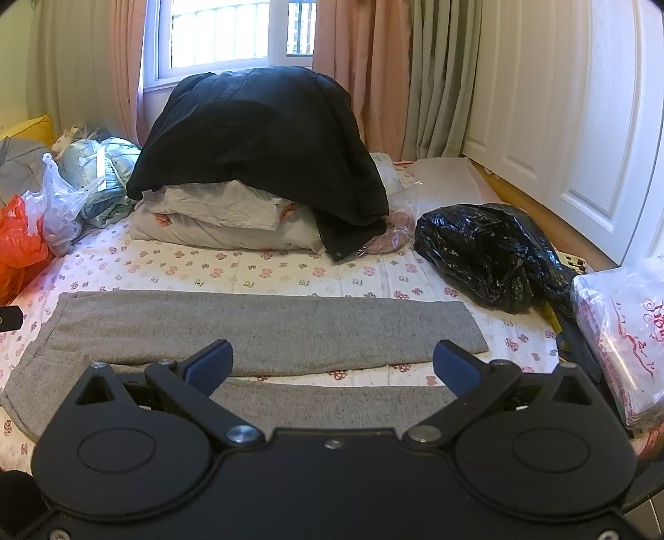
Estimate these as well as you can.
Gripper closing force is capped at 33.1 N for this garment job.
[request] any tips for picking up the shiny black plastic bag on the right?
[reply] Pinch a gathered fold of the plastic and lift slowly, since thin film can slip or tear.
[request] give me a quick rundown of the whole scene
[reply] It's a bed with a printed cover, with grey trousers laid flat near the gripper and a dark cloth draped over a pile behind them. Plastic bags sit on both sides, and there's a window with curtains at the back and white panelled doors on the right.
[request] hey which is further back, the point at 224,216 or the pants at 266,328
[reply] point at 224,216
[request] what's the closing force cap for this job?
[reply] The closing force is capped at 33.1 N.
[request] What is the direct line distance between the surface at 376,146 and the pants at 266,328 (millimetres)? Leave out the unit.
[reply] 1070
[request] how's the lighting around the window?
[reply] Bright and overexposed at the panes
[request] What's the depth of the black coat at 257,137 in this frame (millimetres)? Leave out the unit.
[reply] 611
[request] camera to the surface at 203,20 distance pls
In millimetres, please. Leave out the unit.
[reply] 1085
